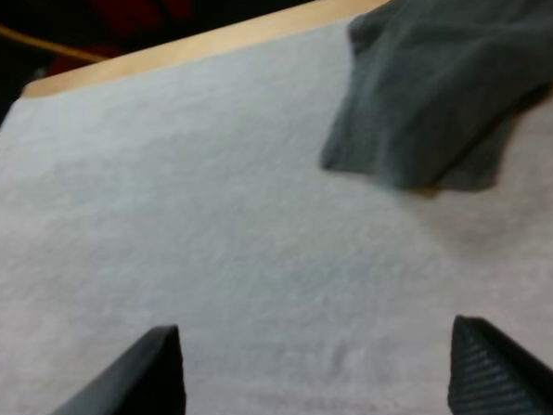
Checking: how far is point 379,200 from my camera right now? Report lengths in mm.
499mm
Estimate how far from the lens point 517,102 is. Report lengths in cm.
48.6cm
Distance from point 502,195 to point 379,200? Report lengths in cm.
10.1cm
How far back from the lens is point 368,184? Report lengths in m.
0.515m
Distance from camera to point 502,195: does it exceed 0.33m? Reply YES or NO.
YES
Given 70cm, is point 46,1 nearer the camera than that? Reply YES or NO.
NO
